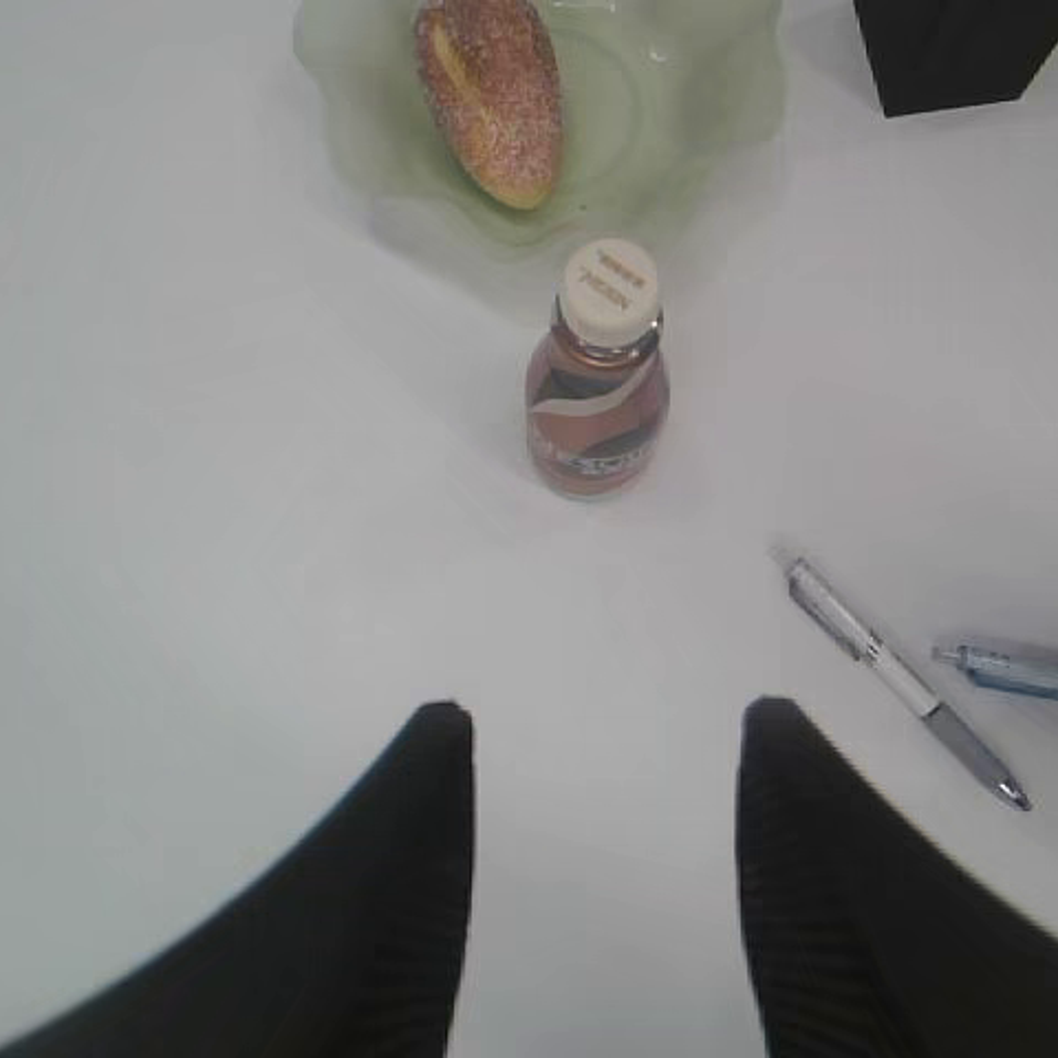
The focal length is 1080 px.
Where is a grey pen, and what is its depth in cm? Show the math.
Position in the image: (810, 589)
Edges: (775, 555), (1029, 809)
Size in the image = √((1029 − 775)² + (809 − 555)²) = 359 px
Physical size ≈ 14.7 cm
Depth = focal length × physical size ÷ size in the image = 1080 × 14.7 ÷ 359 = 44.2 cm
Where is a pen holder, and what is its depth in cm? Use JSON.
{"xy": [942, 54], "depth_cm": 50.5}
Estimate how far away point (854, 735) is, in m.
0.463
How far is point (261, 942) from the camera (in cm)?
7.4
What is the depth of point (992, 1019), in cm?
6.4
